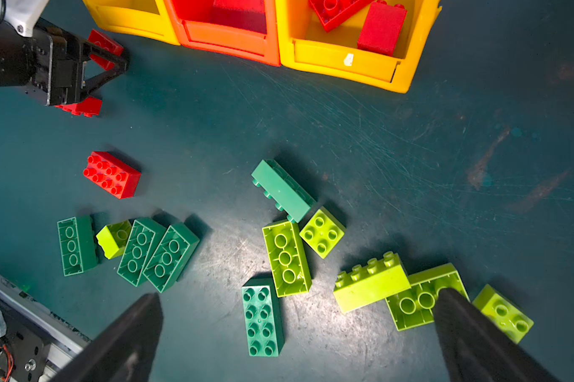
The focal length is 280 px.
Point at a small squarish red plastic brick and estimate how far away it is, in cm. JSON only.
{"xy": [106, 171], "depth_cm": 33.9}
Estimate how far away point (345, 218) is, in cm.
28.5
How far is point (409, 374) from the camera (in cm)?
26.3
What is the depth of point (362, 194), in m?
0.28
